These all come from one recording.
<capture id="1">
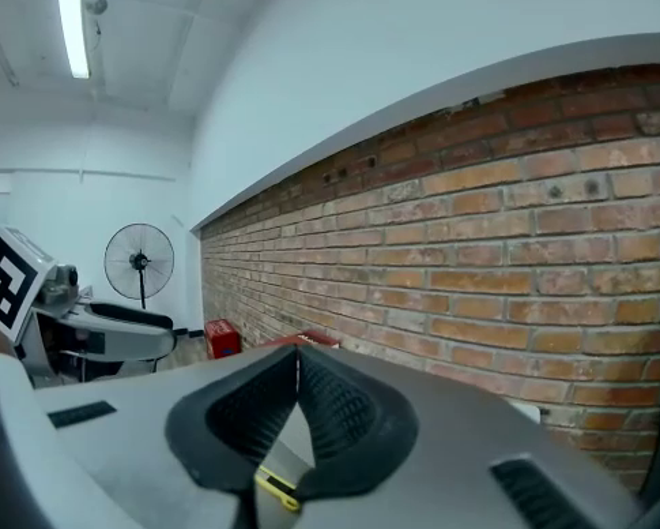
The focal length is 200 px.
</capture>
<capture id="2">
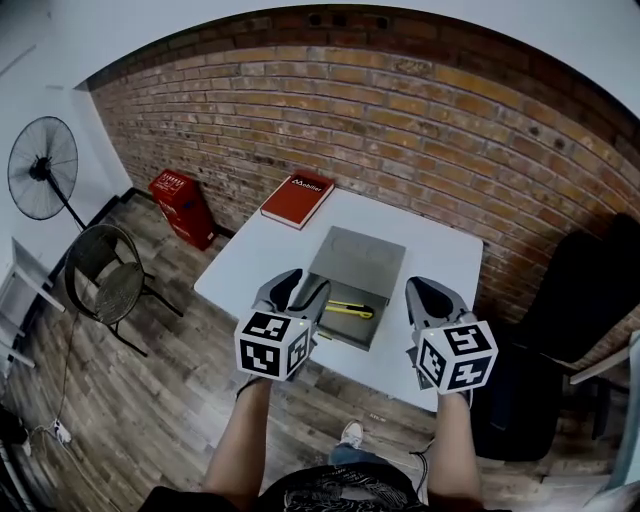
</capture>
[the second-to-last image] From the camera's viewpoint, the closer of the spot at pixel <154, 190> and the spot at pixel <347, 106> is the spot at pixel <347, 106>.
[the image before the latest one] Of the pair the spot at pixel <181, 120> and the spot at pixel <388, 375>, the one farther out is the spot at pixel <181, 120>.
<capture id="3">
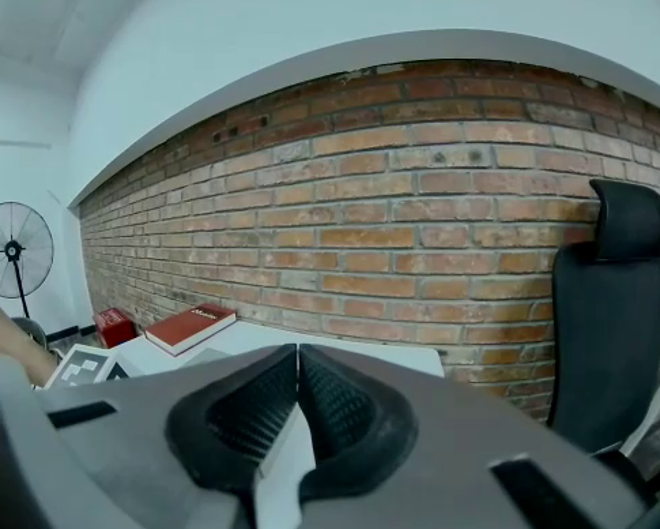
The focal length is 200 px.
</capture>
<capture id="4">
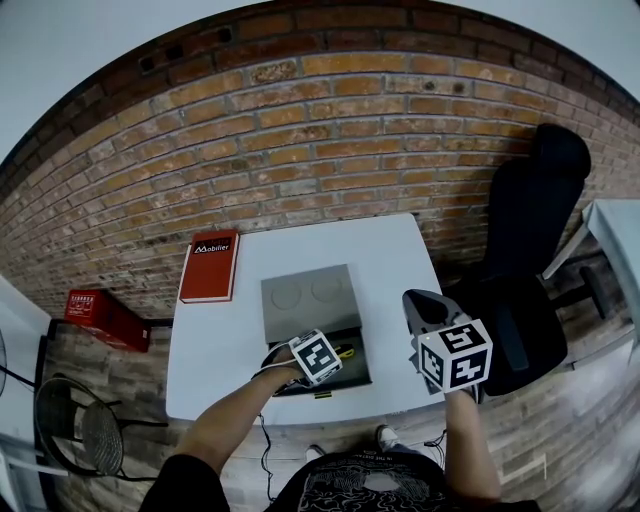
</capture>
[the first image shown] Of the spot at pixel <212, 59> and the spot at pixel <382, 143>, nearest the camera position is the spot at pixel <382, 143>.
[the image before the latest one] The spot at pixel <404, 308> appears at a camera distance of 48.2 centimeters.
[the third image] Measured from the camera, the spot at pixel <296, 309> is 56.4 centimeters away.
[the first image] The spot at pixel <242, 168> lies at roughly 90.2 centimeters from the camera.
